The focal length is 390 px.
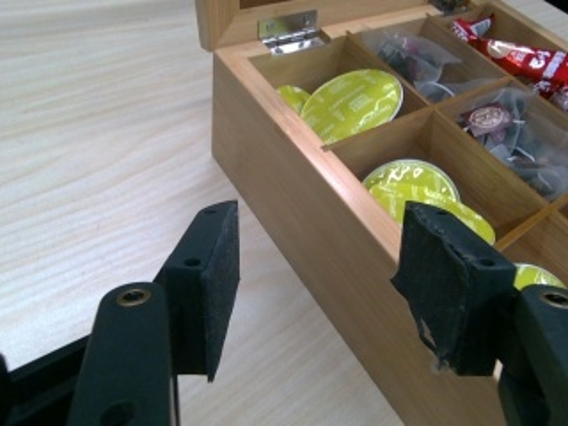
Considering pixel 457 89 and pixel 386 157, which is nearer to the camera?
pixel 386 157

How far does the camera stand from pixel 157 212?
0.216m

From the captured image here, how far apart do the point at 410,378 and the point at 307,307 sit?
0.201ft

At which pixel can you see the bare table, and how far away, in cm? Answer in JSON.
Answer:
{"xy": [45, 160], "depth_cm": 22.6}

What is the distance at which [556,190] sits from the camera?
0.166 m

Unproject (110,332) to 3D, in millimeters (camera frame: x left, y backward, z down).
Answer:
(27, -60, 19)

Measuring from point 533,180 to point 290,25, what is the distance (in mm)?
144

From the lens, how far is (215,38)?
0.188 meters

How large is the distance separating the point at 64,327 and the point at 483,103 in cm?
23.7

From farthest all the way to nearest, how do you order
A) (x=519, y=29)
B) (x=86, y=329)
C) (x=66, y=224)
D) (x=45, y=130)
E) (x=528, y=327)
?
(x=519, y=29), (x=45, y=130), (x=66, y=224), (x=86, y=329), (x=528, y=327)

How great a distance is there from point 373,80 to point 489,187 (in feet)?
0.253

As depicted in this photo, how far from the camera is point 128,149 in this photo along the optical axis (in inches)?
9.44

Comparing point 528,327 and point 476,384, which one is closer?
point 528,327

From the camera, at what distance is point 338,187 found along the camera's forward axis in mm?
148

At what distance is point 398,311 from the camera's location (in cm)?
14.2

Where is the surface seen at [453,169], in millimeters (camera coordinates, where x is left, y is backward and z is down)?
(-84, -190, -22)

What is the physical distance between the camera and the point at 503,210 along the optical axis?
0.174 m

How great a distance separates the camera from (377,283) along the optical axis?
0.147 meters
